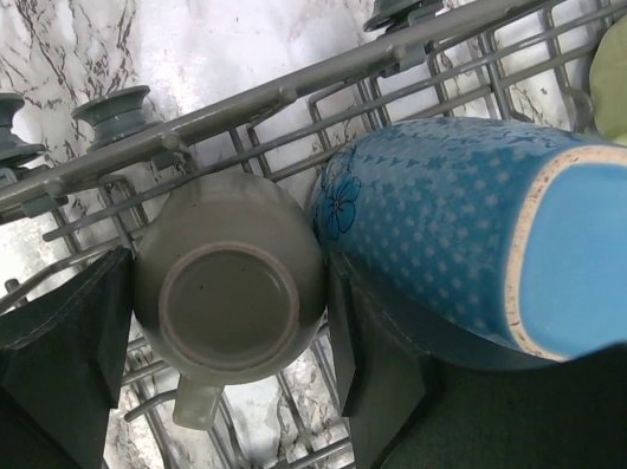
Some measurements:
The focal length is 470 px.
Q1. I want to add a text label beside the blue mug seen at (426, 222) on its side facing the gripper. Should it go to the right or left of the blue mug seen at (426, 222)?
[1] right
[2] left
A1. 2

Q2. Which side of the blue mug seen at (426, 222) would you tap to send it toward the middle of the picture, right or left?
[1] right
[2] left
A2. 1

